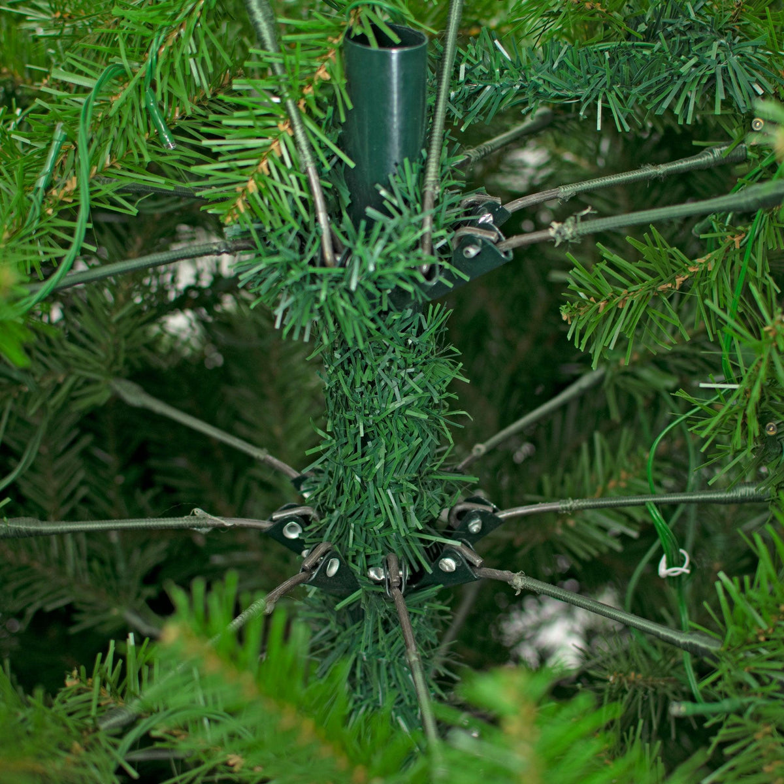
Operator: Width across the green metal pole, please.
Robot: 2.7 cm
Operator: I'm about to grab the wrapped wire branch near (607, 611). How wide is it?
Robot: 0.5 cm
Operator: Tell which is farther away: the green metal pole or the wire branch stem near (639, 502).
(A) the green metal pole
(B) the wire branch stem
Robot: (B)
